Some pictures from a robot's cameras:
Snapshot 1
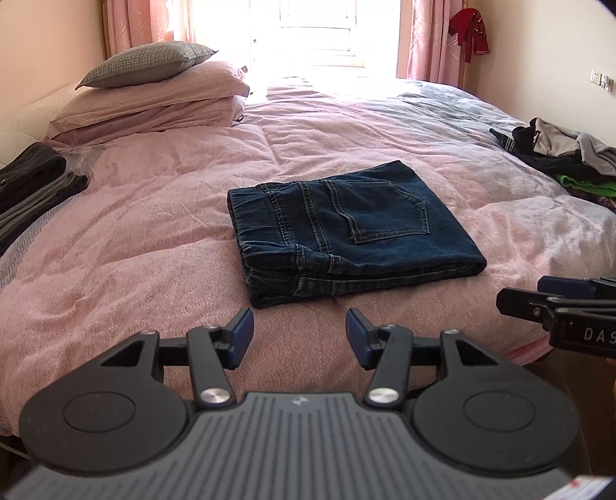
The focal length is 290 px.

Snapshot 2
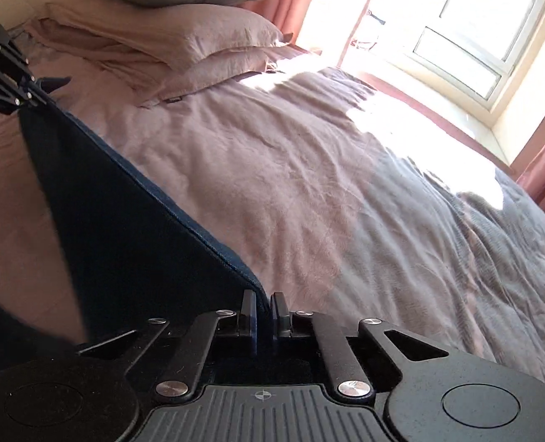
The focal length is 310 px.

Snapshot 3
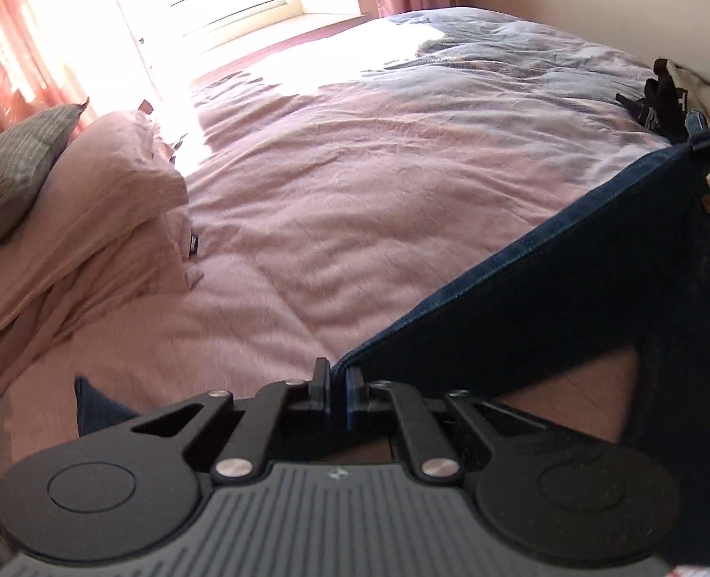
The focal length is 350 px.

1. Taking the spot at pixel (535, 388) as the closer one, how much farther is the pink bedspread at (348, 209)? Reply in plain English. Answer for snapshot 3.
Around 16.6 centimeters, I think.
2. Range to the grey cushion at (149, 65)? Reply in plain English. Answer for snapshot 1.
The grey cushion at (149, 65) sits about 66.7 centimeters away.
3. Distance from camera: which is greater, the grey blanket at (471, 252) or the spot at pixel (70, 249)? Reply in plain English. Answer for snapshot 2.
The grey blanket at (471, 252) sits farther back.
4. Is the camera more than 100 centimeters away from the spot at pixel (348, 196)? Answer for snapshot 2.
No.
